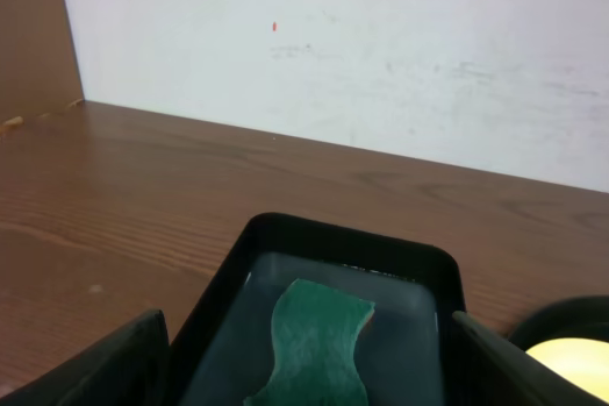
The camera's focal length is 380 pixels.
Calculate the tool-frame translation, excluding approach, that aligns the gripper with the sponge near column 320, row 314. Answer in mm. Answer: You'd move 11 millimetres to the right and 122 millimetres down.
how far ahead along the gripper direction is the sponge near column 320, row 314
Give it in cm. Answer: 13.5 centimetres from the fingertips.
